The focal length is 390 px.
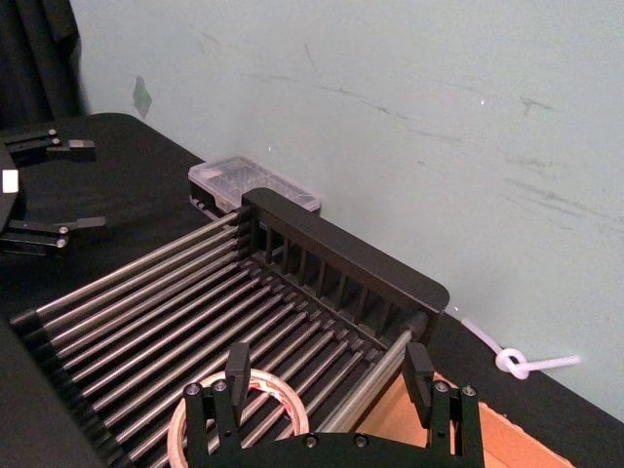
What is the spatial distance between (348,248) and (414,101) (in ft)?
0.465

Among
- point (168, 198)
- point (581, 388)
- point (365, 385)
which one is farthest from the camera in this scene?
point (168, 198)

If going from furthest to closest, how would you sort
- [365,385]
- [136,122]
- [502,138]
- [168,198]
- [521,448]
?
[136,122]
[168,198]
[502,138]
[521,448]
[365,385]

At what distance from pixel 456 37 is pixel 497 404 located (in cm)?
29.7

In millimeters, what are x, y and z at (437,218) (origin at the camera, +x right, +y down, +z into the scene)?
(117, -20, 364)

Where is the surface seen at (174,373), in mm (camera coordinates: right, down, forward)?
(-109, 104, 296)

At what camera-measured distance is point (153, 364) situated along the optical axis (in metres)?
0.300

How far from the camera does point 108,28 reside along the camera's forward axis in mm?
683

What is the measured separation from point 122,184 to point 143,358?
31.3 centimetres

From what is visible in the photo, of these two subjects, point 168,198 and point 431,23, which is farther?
point 168,198

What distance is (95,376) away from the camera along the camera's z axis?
293 mm

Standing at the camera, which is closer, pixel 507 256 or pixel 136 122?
pixel 507 256

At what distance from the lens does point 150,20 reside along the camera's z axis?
0.584m

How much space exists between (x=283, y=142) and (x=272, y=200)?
13.0 centimetres

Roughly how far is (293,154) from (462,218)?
0.219 m

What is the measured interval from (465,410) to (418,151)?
0.837 feet

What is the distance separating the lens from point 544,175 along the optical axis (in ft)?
0.936

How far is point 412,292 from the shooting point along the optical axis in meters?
0.290

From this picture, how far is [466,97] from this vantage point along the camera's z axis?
30.4cm

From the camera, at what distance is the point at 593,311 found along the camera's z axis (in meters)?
0.299

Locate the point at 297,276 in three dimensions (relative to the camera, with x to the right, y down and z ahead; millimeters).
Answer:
(-17, 37, 390)

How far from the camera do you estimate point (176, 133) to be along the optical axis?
647 mm

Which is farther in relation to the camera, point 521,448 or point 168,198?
point 168,198
